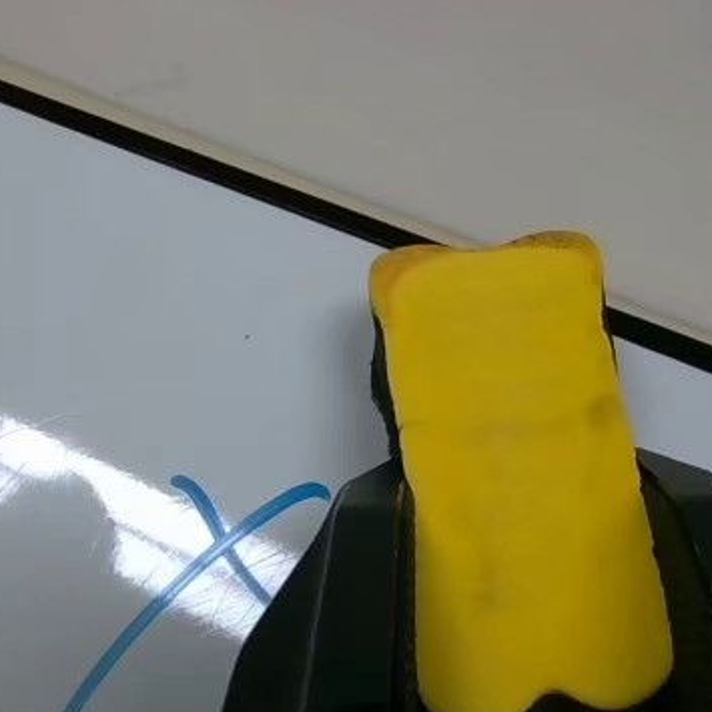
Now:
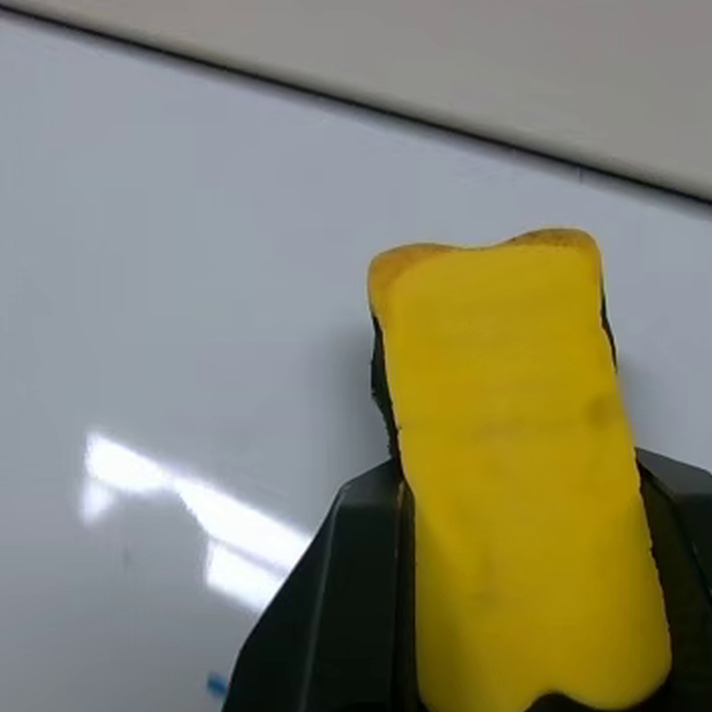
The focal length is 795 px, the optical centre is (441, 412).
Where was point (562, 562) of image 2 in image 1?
moved
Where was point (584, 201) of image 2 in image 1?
hidden
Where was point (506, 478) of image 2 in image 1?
moved
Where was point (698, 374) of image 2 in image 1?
out of view
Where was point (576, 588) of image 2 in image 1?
moved
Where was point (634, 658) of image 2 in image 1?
moved
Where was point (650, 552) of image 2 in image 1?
on the gripper
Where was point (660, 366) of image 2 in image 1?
hidden
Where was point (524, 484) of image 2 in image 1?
moved
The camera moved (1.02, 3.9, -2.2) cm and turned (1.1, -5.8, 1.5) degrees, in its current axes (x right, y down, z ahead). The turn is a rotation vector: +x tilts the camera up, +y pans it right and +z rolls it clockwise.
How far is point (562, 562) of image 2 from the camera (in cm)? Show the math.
In image 1: it moved, so can't triangulate
Depth by eye ≈ 8.4 cm
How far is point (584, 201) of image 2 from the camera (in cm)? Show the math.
In image 1: hidden, so can't triangulate
Depth by eye ≈ 15.0 cm
